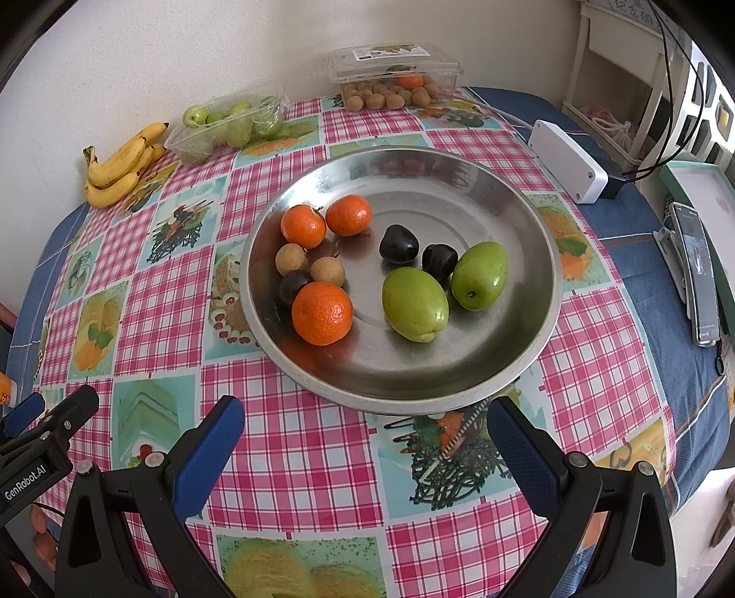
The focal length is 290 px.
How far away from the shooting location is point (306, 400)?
0.582ft

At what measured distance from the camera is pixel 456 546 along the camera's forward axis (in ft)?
0.390

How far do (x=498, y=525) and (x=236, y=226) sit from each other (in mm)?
333

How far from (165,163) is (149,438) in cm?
46.9

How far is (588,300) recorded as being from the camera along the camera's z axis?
191 millimetres

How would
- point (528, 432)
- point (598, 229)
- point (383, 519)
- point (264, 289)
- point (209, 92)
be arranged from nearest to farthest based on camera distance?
point (528, 432) → point (383, 519) → point (264, 289) → point (598, 229) → point (209, 92)

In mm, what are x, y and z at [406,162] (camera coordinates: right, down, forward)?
(38, -131, 253)

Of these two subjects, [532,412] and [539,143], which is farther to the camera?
[539,143]

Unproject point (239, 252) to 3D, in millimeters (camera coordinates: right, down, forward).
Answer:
(-118, -44, 245)

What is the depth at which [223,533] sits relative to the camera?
129 mm

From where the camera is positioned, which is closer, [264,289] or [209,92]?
[264,289]

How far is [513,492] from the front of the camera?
0.133 metres

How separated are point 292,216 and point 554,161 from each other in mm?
302

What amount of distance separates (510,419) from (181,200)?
1.327 ft

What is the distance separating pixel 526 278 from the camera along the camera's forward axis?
7.66 inches

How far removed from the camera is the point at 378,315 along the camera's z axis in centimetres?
20.3

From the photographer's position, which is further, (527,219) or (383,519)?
(527,219)

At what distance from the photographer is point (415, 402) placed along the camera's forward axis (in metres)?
0.140

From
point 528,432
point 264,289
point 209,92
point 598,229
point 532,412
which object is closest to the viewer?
point 528,432

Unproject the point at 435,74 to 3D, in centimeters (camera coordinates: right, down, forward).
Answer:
(9.1, -30.4, 29.1)

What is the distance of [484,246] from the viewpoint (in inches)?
7.44

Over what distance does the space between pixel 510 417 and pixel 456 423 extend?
0.286ft

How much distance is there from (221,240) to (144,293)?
10.6cm
